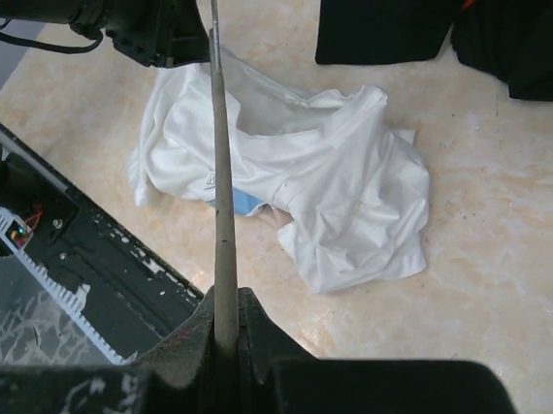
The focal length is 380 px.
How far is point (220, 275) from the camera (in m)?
0.119
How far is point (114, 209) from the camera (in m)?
0.524
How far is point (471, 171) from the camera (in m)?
0.369
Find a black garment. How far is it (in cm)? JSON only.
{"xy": [360, 31], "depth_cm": 43.8}
